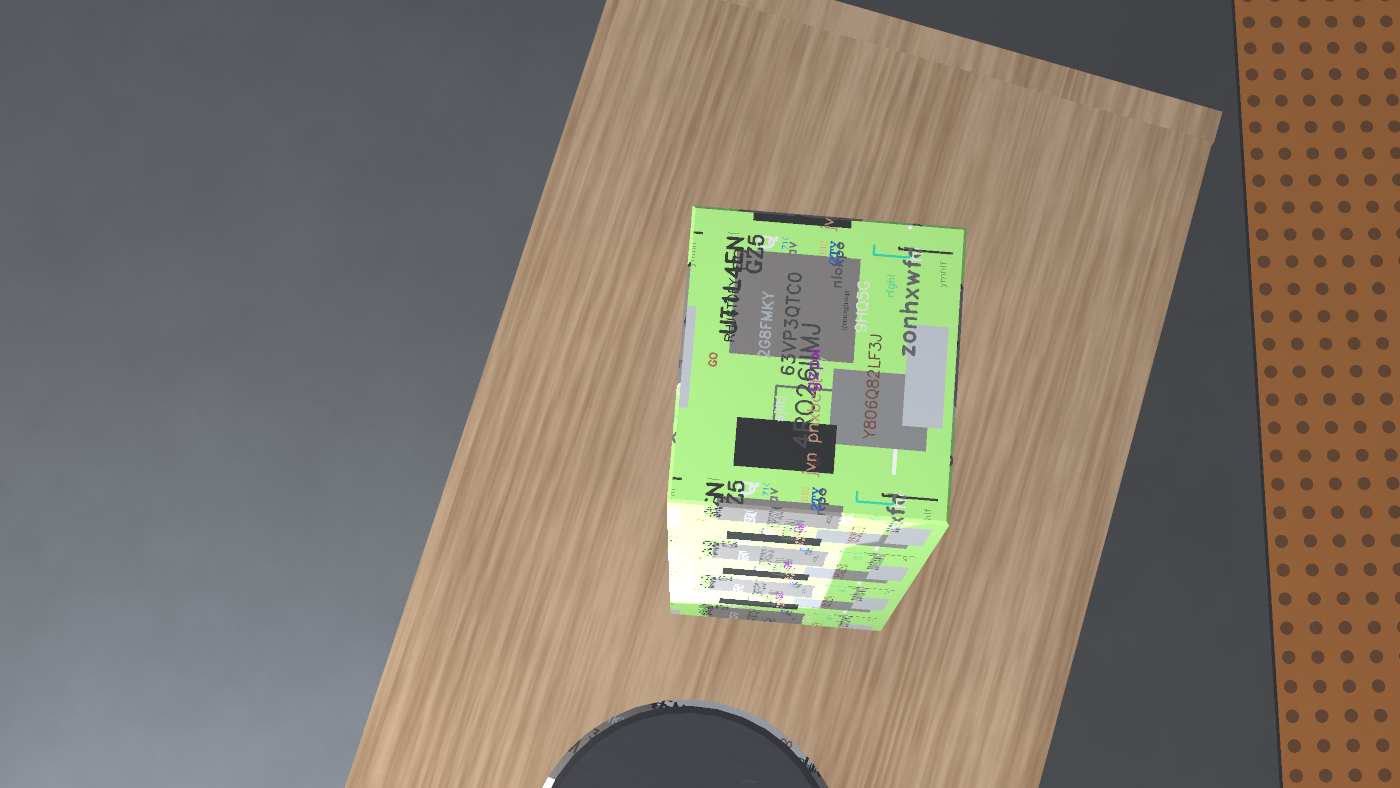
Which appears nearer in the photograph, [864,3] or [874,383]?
[874,383]

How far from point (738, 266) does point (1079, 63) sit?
1.986 feet

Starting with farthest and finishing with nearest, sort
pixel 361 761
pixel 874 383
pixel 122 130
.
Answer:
pixel 122 130 > pixel 361 761 > pixel 874 383

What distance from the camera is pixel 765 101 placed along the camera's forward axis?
31.26 inches

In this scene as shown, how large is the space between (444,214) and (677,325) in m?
0.369

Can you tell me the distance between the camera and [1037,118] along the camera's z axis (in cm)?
79.4

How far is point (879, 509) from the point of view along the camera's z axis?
56.2 centimetres

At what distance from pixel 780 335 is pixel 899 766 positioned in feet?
0.728

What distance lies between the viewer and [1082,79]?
796 millimetres

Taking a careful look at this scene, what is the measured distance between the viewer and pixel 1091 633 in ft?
3.551

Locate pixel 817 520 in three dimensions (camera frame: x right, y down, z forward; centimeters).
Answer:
(2.8, 3.0, 57.0)

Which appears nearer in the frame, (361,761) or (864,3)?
(361,761)

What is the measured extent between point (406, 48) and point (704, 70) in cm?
37.6

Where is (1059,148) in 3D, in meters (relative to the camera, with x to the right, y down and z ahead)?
(0.118, -0.080, 0.791)

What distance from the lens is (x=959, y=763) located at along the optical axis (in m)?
0.747

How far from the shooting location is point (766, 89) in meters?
0.795

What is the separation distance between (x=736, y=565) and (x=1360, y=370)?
1511 millimetres

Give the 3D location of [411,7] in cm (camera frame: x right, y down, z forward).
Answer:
(-13.7, -18.3, 114.5)

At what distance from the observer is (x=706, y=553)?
0.633 meters

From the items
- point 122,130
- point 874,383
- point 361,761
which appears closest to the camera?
point 874,383

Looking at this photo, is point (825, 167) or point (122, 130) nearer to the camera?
point (825, 167)

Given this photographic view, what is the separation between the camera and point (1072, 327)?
2.553 feet

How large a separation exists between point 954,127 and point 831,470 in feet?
0.843
